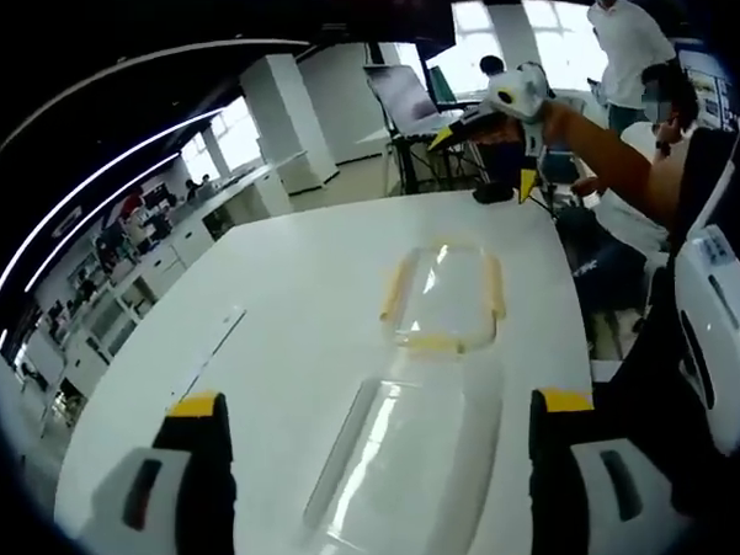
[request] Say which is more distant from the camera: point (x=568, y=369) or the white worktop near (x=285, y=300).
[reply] white worktop near (x=285, y=300)
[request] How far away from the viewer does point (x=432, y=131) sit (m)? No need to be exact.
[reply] 0.61
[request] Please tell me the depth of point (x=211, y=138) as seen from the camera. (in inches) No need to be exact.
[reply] 182
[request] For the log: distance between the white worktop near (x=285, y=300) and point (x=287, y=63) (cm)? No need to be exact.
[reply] 459
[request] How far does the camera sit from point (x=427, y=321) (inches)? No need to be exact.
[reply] 13
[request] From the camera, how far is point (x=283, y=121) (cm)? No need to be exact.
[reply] 336
